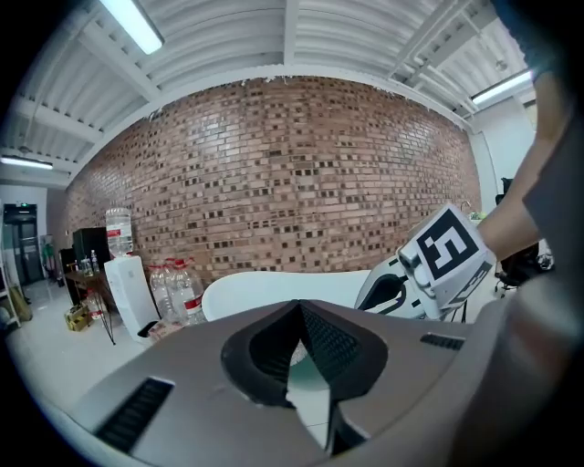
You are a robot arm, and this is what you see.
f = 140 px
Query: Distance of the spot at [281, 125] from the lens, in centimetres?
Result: 98.2 centimetres
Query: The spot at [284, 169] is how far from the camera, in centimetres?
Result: 101.7 centimetres
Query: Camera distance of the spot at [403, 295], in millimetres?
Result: 149 millimetres
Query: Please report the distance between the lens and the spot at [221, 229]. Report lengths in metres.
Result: 1.015 metres
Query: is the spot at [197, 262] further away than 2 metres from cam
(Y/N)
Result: N
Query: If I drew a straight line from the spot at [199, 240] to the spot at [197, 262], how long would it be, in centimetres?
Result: 19.5 centimetres
